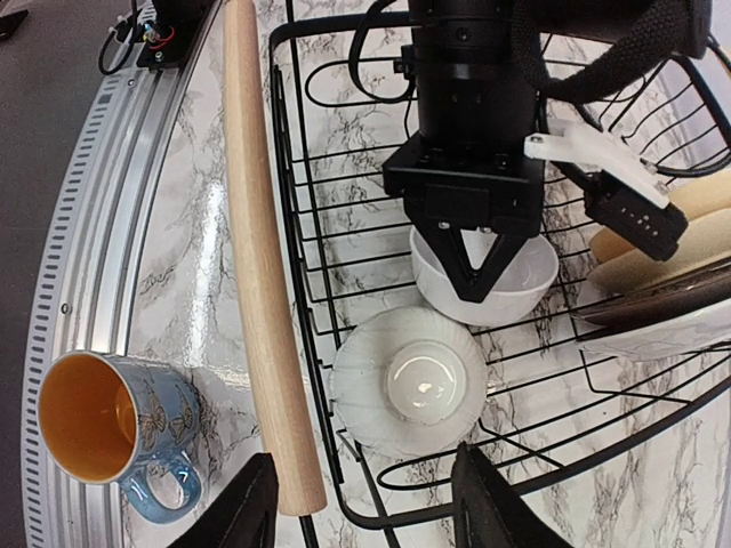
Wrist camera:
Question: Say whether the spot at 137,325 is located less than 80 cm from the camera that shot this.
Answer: yes

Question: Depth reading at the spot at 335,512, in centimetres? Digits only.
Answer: 28.8

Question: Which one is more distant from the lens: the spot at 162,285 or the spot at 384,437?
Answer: spot at 162,285

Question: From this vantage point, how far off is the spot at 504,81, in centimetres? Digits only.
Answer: 13.2

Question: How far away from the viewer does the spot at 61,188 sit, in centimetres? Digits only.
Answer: 34.6

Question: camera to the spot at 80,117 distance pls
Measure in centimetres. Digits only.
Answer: 37.3

